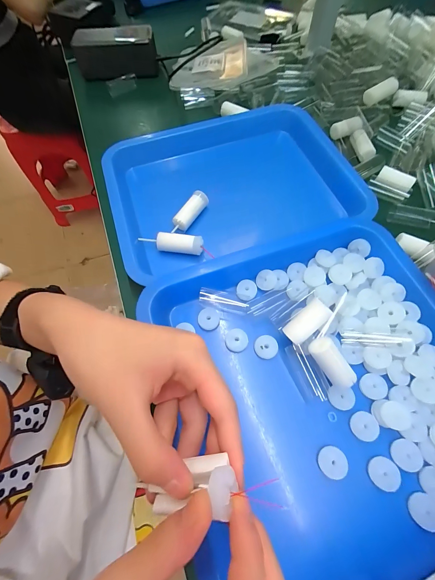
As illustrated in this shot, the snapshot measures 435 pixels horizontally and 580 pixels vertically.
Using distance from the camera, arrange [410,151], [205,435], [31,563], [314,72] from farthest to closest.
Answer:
[314,72] → [410,151] → [31,563] → [205,435]

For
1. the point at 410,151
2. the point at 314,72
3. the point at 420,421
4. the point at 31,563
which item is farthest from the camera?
the point at 314,72

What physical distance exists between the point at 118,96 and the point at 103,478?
0.56 m

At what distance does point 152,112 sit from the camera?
44.1 cm

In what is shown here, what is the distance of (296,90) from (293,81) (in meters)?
0.02

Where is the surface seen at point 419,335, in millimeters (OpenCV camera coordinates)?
(179, 41, 221)

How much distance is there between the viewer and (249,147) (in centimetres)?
37.7

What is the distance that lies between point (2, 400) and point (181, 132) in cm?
35.9

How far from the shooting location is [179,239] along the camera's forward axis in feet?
0.90

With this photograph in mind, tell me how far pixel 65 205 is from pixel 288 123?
3.689ft

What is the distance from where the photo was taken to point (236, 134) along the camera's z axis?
1.176ft

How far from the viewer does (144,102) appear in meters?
0.43

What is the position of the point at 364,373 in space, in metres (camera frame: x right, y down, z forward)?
(0.131, 0.075, 0.223)

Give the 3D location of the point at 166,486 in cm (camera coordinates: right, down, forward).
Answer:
(-2.5, 9.6, 12.2)

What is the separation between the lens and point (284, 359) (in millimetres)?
230

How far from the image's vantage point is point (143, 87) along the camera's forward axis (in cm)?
42.7

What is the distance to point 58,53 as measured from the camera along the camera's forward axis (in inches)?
23.51

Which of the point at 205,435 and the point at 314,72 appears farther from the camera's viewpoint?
the point at 314,72

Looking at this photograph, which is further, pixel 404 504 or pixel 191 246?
pixel 191 246

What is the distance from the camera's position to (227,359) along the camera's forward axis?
23.8 centimetres

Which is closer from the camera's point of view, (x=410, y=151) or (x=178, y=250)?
(x=178, y=250)

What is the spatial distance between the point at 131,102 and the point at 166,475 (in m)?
0.53
